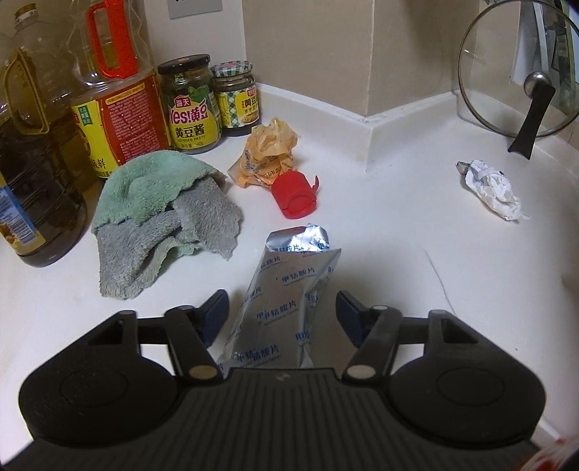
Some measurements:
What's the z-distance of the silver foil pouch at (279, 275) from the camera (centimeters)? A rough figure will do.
approximately 17 cm
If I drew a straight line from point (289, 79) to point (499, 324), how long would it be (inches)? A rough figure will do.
approximately 14 in
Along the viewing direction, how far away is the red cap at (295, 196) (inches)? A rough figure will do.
approximately 9 in
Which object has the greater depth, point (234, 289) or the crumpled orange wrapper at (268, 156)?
the crumpled orange wrapper at (268, 156)
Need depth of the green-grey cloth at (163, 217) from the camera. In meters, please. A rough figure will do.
approximately 0.20 m
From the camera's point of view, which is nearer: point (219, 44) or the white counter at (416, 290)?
the white counter at (416, 290)
